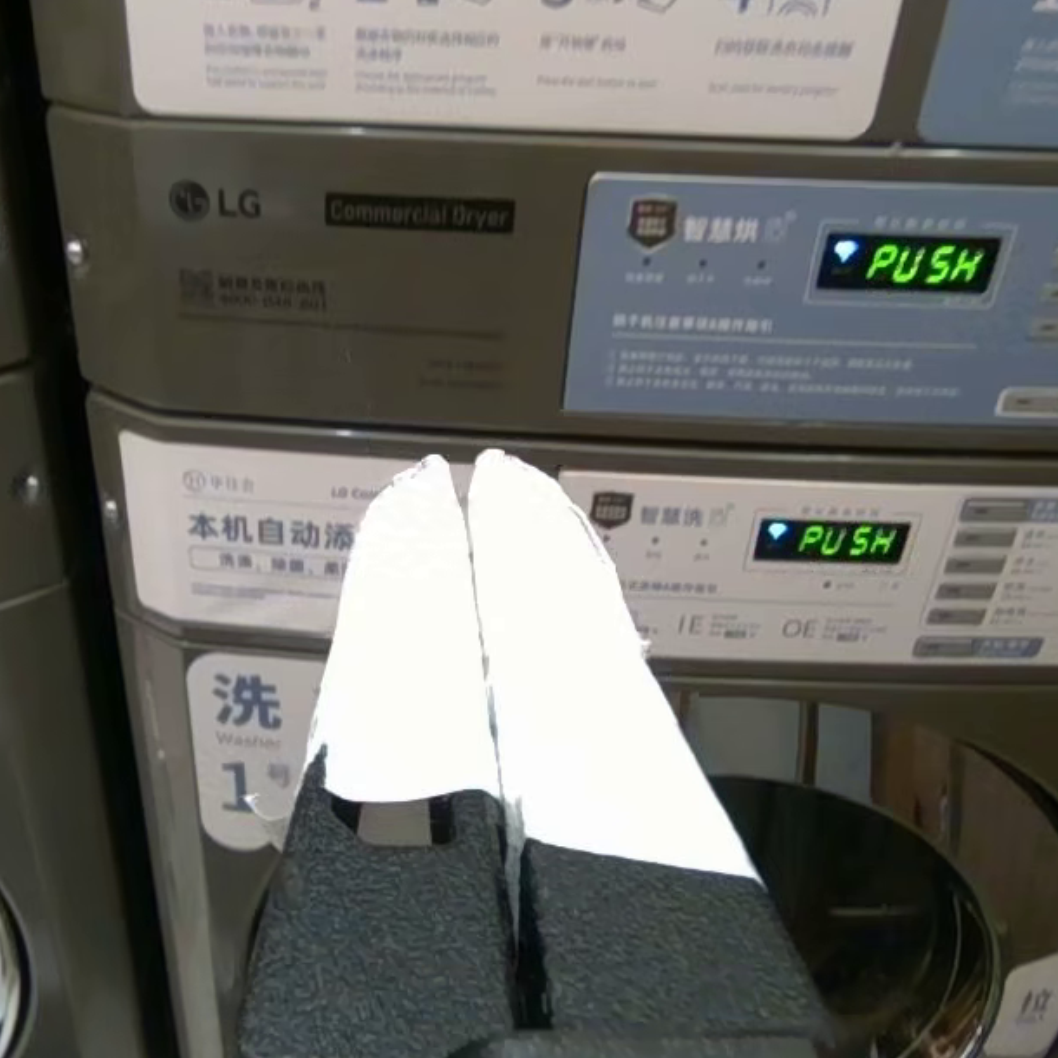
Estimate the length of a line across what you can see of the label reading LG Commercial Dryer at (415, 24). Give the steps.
Real size ~ 28.4 cm
Endpoints: (129, 24), (895, 24)
Apparent size = 895 - 129 = 766 px
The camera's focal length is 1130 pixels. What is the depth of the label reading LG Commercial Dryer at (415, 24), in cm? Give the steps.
Depth = focal length * real size / apparent size = 1130 * 28.4 / 766 = 41.9 cm
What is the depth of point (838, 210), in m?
0.44
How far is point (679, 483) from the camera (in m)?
0.51
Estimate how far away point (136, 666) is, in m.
0.63
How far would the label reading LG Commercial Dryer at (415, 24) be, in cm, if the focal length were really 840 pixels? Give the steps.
Depth = focal length * real size / apparent size = 840 * 28.4 / 766 = 31.1 cm
